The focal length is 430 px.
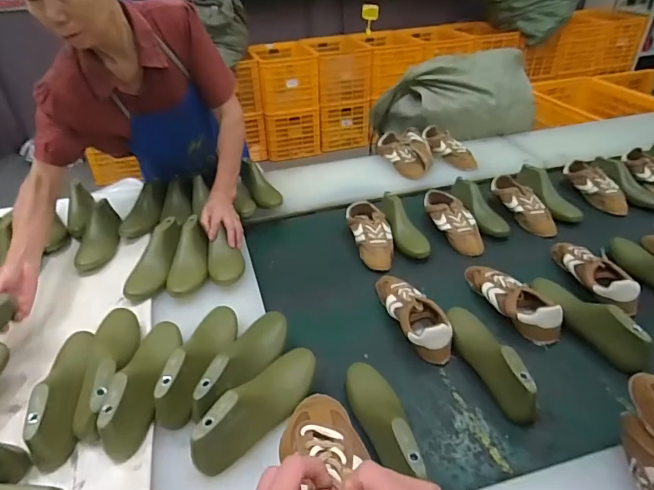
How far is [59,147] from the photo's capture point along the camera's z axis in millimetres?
980

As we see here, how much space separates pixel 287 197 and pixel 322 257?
0.844 ft

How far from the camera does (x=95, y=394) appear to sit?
63.6 centimetres

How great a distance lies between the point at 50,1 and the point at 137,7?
213 millimetres

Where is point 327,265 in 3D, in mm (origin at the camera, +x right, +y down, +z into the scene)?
(0, 53, 1102)

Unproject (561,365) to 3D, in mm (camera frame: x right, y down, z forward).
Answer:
(443, 227, 846)

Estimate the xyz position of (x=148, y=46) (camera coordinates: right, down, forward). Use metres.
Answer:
(-0.389, -0.432, 0.922)

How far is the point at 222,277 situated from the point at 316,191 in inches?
17.45

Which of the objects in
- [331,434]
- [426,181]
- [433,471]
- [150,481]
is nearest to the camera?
[331,434]

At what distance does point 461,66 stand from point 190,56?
1123 millimetres

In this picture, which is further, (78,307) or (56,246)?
(56,246)

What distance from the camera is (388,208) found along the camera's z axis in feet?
3.932

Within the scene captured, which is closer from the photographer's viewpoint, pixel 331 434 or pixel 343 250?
pixel 331 434

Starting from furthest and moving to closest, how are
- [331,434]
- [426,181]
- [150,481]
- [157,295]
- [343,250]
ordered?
[426,181], [343,250], [157,295], [150,481], [331,434]

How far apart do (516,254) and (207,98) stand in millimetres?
960

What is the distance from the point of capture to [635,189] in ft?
4.370

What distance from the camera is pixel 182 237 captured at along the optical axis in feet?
3.309

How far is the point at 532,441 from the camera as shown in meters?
0.733

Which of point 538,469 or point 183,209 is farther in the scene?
point 183,209

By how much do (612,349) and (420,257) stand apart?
1.393 ft

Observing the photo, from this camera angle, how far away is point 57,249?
1091mm

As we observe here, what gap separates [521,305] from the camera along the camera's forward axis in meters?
0.929

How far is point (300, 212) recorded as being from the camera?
1.278 metres
